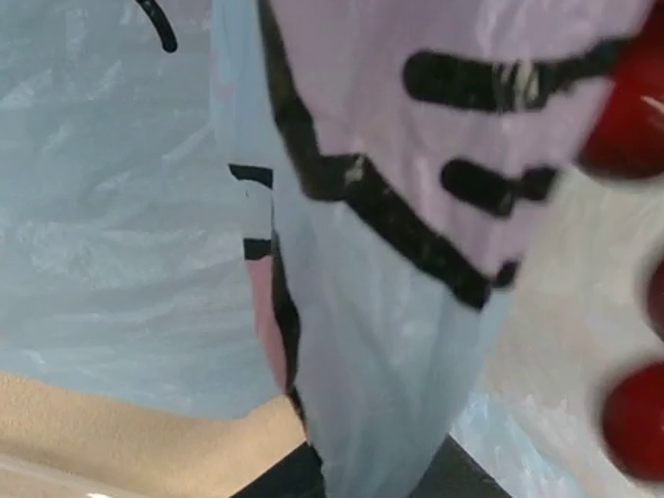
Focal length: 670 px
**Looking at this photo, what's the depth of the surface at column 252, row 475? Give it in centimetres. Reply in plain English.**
The range from the camera to the surface at column 252, row 475 is 25.9 cm.

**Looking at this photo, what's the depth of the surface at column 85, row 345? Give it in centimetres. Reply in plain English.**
The range from the camera to the surface at column 85, row 345 is 22.2 cm.

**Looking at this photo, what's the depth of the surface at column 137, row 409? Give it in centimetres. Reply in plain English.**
The range from the camera to the surface at column 137, row 409 is 23.5 cm.

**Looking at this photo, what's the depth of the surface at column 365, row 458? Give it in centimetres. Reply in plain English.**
The range from the camera to the surface at column 365, row 458 is 7.2 cm.

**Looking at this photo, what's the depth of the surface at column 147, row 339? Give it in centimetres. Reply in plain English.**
The range from the camera to the surface at column 147, row 339 is 22.9 cm.

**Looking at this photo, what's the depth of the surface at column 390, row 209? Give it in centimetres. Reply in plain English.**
The range from the camera to the surface at column 390, row 209 is 6.0 cm.

